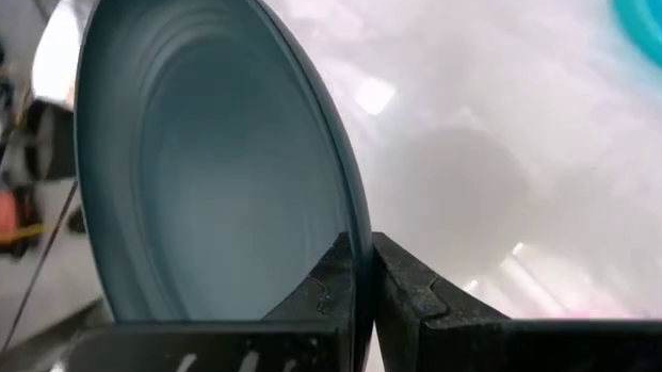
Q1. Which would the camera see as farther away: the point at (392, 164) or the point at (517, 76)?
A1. That would be the point at (392, 164).

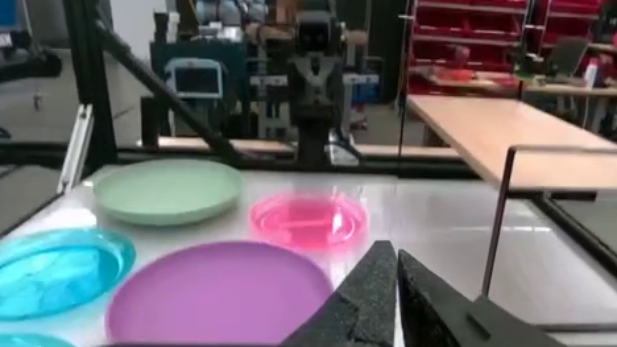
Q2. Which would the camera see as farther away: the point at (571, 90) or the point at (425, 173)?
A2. That would be the point at (571, 90).

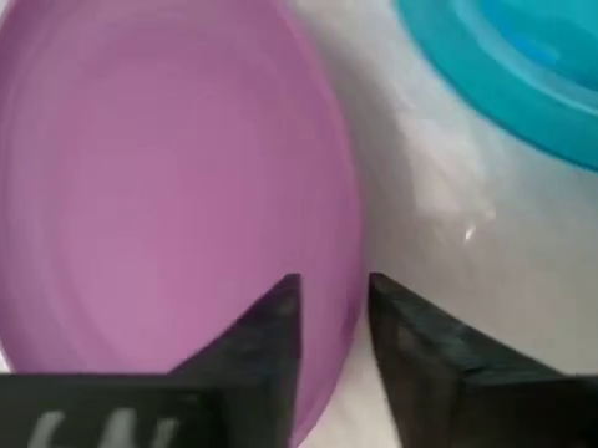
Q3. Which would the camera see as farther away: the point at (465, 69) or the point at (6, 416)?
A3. That would be the point at (465, 69).

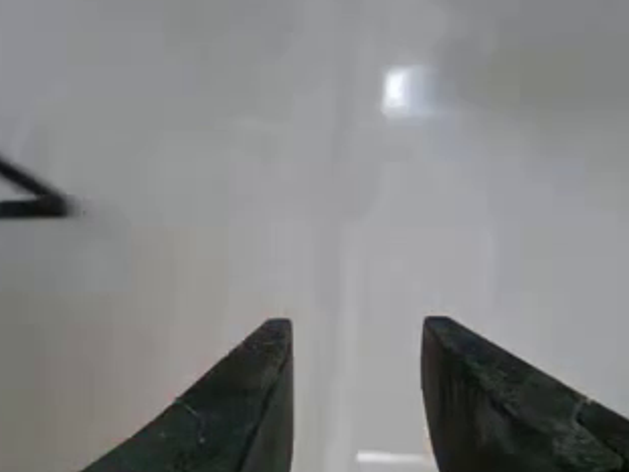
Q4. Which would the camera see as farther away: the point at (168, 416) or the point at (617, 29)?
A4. That would be the point at (617, 29).

